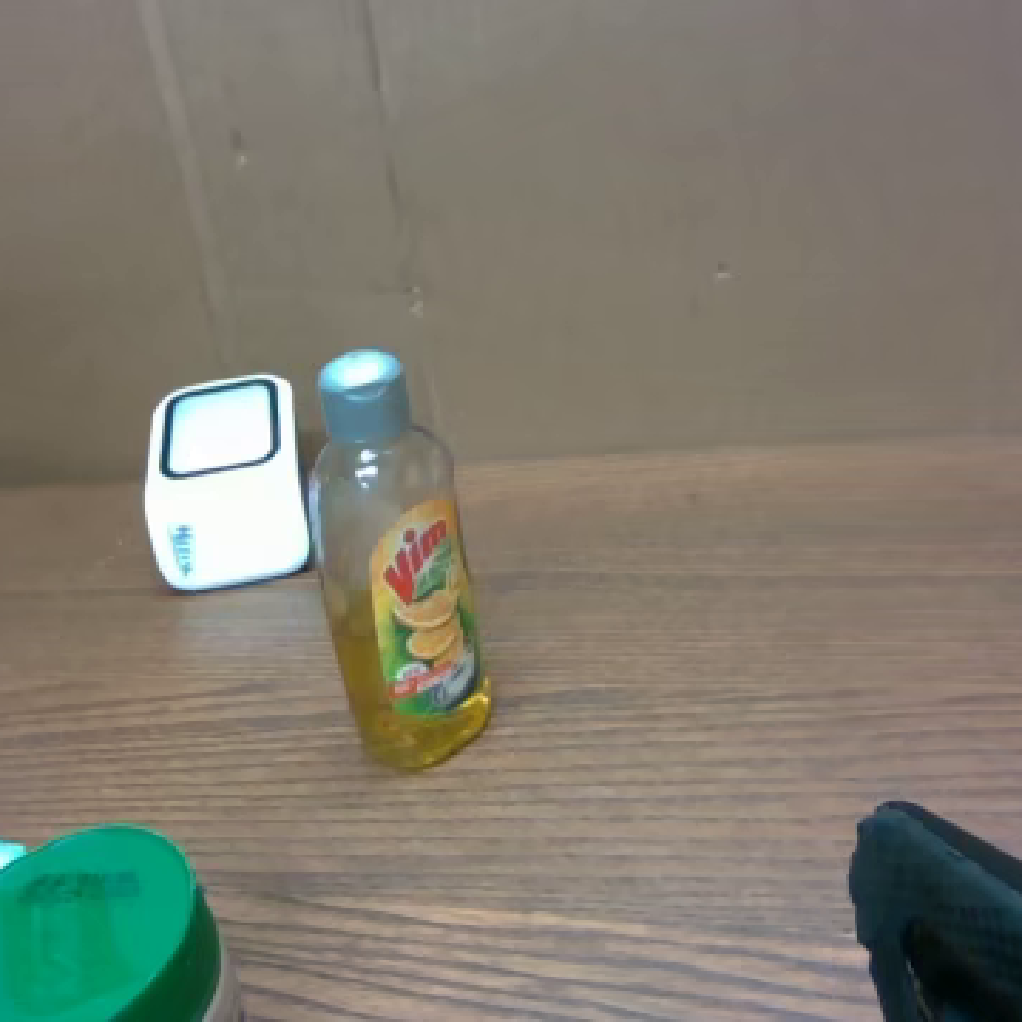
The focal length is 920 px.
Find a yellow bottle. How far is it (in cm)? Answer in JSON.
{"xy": [381, 484], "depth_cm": 33.0}
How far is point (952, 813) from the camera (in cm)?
30.9
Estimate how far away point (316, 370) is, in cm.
64.3
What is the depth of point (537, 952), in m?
0.288
